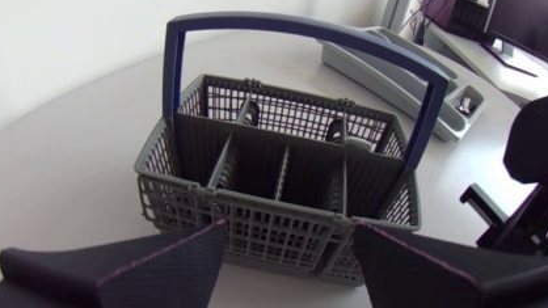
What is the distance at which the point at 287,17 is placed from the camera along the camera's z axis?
0.608ft

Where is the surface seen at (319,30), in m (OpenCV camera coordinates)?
(0.029, -0.081, 0.182)

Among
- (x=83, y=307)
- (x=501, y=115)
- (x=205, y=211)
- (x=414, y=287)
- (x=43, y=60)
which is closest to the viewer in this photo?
(x=83, y=307)

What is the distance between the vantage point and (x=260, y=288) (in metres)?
0.265

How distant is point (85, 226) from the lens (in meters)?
0.283

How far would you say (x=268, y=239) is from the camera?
0.230 meters

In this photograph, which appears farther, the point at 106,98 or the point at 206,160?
the point at 106,98

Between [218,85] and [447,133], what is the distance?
390mm

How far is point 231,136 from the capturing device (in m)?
0.253

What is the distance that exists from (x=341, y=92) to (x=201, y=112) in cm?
31.2

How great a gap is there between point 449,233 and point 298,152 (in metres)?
0.244

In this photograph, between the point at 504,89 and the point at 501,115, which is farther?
the point at 504,89

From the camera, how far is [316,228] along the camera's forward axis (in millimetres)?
212

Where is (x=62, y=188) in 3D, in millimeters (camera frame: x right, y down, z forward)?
(-275, 43, 312)

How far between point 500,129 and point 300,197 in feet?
1.926

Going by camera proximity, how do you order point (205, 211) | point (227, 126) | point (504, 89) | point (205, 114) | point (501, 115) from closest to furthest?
point (205, 211)
point (227, 126)
point (205, 114)
point (501, 115)
point (504, 89)

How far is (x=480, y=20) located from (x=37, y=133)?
1632mm

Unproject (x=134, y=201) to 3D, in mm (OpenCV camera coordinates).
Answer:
(-164, 55, 319)

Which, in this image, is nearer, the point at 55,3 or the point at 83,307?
the point at 83,307

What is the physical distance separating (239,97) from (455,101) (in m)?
0.509

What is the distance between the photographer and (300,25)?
0.182 metres

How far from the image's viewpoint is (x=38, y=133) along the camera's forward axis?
0.373m

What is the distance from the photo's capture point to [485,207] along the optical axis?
0.227 m
